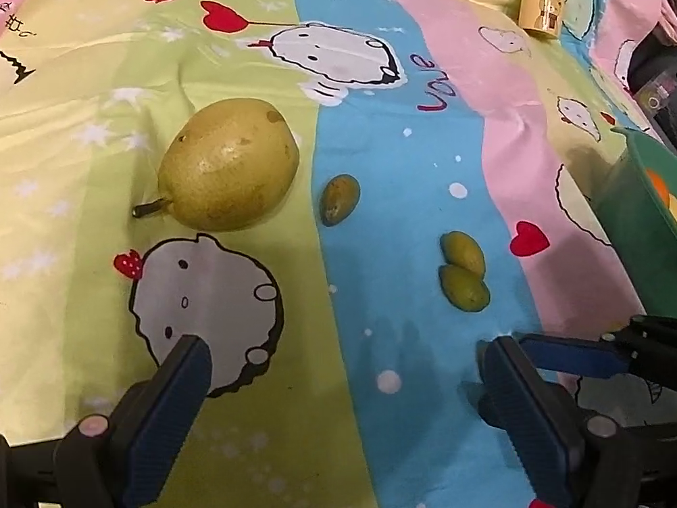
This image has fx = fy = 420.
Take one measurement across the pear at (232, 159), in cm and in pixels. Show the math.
Real size ≈ 6.3 cm
Opposite edges: (195, 229), (265, 101)
Size in pixels = sqrt((265 - 195)^2 + (229 - 101)^2) = 146 px
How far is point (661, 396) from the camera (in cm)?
18.4
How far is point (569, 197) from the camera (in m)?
0.264
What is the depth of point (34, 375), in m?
0.105
